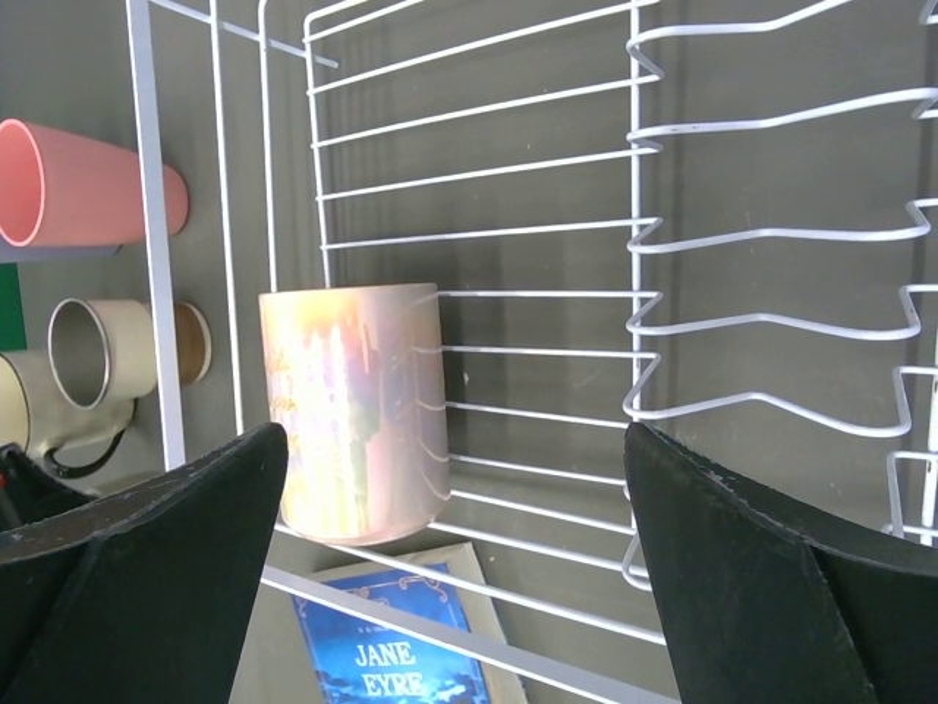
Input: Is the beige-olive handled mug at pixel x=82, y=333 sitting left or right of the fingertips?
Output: Left, I think.
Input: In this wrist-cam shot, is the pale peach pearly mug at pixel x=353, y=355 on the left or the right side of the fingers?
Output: Easy: left.
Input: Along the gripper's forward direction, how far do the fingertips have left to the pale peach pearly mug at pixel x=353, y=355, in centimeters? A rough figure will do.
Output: Still 8 cm.
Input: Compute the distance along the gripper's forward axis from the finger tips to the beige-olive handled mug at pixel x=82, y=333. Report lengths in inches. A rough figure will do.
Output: The beige-olive handled mug at pixel x=82, y=333: 8 in.
